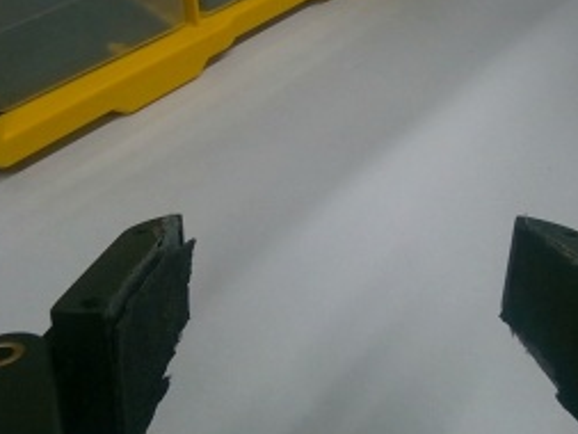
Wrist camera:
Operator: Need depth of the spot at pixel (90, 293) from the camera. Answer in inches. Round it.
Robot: 3 inches or so.
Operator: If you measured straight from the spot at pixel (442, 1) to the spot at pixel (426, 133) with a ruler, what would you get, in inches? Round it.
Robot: Roughly 6 inches in a straight line.
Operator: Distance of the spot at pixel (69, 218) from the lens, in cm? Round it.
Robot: Looks like 23 centimeters.
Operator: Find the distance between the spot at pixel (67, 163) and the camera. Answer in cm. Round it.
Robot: Somewhere near 25 centimeters.
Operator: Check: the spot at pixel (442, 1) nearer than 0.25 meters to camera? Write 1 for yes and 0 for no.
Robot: 0
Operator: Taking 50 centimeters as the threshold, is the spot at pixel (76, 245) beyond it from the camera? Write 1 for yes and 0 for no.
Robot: 0
